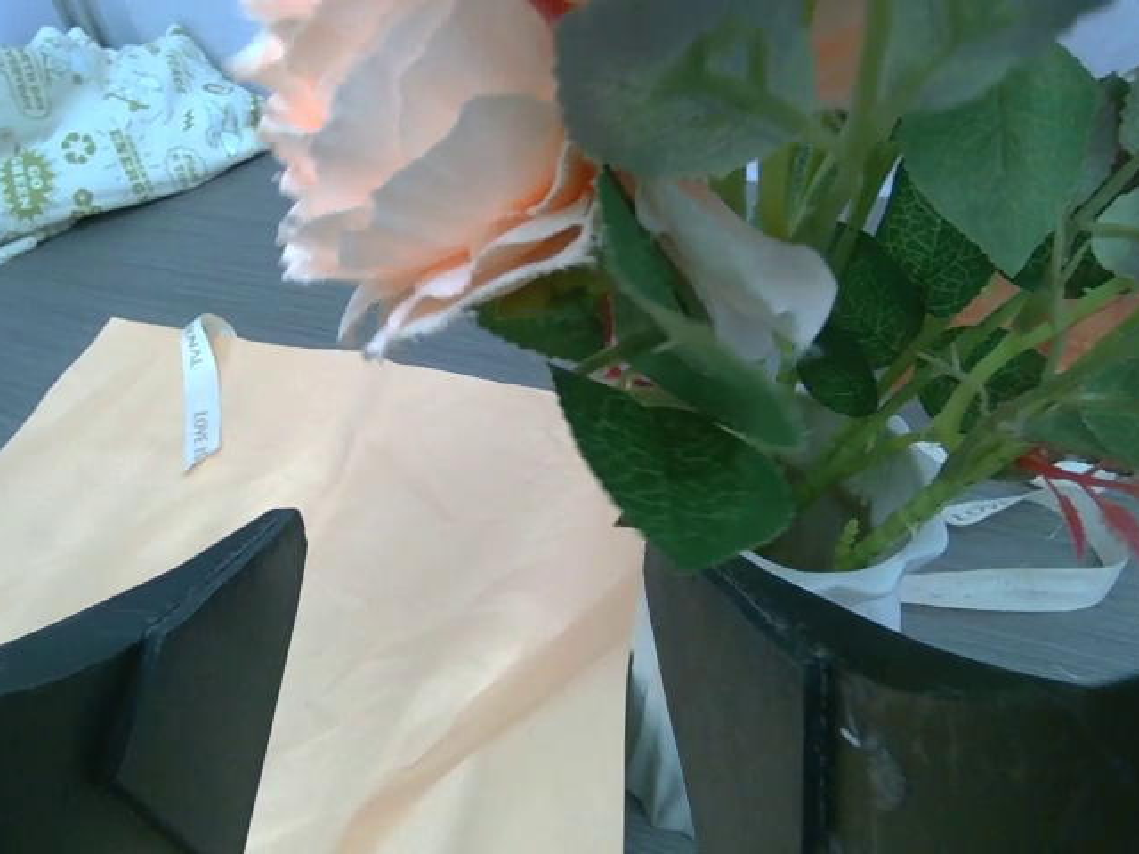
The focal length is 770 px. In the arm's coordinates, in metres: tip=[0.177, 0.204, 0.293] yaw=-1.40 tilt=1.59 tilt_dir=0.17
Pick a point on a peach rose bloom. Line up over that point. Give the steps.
Peach rose bloom: at (438, 177)
Spot straight below the gripper: (537, 815)
Gap right in the image ≈ 0.010 m (measured parallel to the ground, though from here the point appears left of the landing spot)
Gap up in the image ≈ -0.020 m (measured parallel to the ground, though from here the point appears above the landing spot)
Image right, in the arm's axes = (cos(yaw), sin(yaw)) = (cos(-1.40), sin(-1.40)) = (0.170, -0.985)
Image up, in the arm's axes = (-sin(yaw), cos(yaw)) = (0.985, 0.170)
Move = gap right × image right + gap up × image up = 0.010 × (0.170, -0.985) + (-0.020) × (0.985, 0.170) = (-0.018, -0.013) m
Goal = tip + move = (0.177, 0.204) + (-0.018, -0.013) = (0.159, 0.191) m
Distance to move = √((-0.018)² + (-0.013)²) = 0.022 m
Lined up before the move (within 0.02 m)? 0.022 ≥ 0.02, so no
